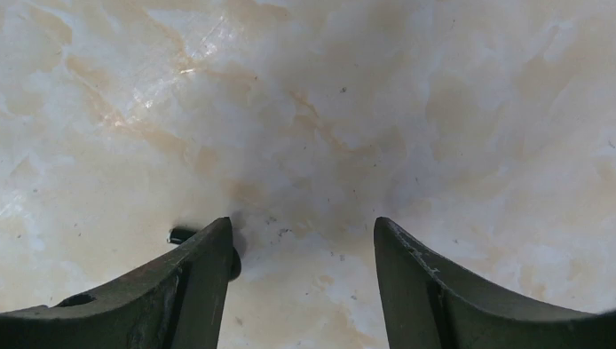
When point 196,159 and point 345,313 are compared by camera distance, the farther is point 345,313.
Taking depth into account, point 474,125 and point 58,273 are 17.7 cm apart.
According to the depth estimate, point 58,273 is 15.9 cm from the camera.
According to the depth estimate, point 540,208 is 16.0 cm from the camera.
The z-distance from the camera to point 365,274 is 16.8 cm.
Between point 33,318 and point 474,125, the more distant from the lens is point 474,125.
